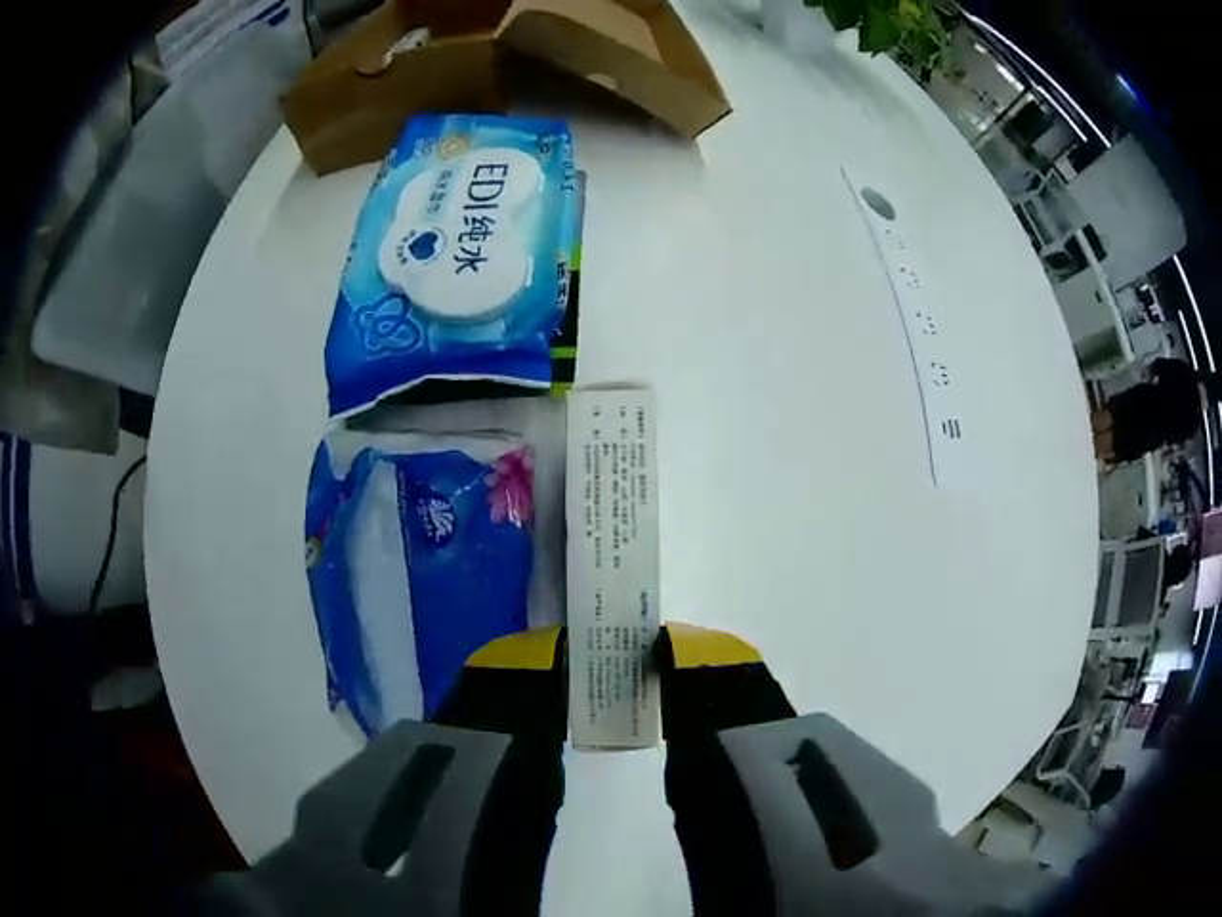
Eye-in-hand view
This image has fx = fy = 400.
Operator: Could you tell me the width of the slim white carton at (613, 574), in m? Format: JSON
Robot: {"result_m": 0.028}
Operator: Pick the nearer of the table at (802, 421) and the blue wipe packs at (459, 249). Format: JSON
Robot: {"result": "blue wipe packs"}
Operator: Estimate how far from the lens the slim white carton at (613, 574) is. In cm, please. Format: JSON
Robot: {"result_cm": 11.5}
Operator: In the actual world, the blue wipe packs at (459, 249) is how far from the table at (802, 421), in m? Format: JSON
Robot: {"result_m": 0.191}
